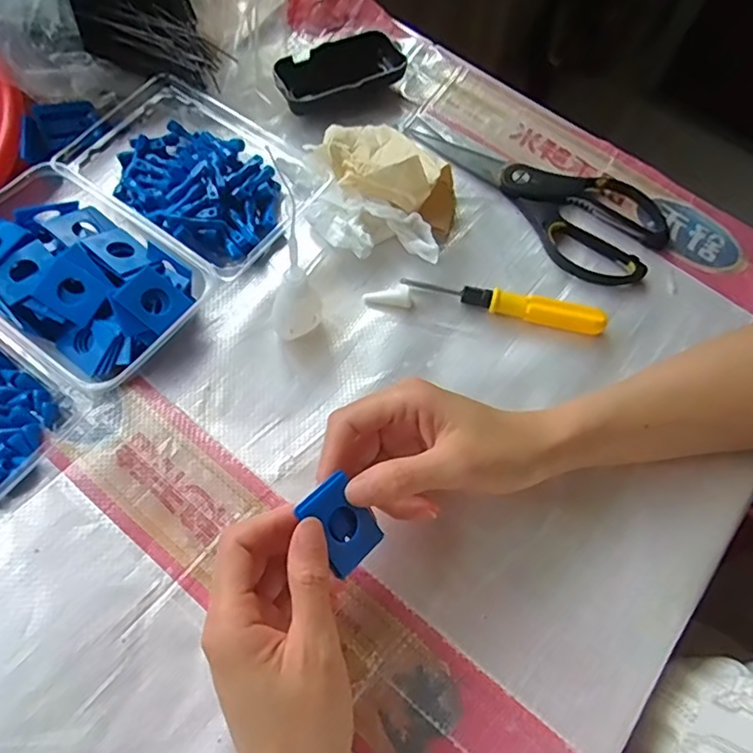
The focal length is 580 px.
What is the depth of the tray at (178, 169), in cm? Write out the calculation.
Edge pixels: (101, 117), (279, 235)
Real span parallel to the image plane ≈ 16.1 cm
Apparent span = √((279 - 101)² + (235 - 117)²) = 214 px
Depth = focal length · real span / apparent span = 580 · 16.1 / 214 = 43.6 cm
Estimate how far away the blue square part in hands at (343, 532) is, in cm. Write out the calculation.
Edge pixels: (314, 489), (364, 559)
Real span parallel to the image plane ≈ 4.4 cm
Apparent span = √((364 - 314)² + (559 - 489)²) = 86 px
Depth = focal length · real span / apparent span = 580 · 4.4 / 86 = 29.7 cm
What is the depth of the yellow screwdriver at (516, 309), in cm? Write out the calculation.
Edge pixels: (400, 282), (607, 325)
Real span parallel to the image plane ≈ 14.9 cm
Apparent span = √((607 - 400)² + (325 - 282)²) = 211 px
Depth = focal length · real span / apparent span = 580 · 14.9 / 211 = 41.0 cm
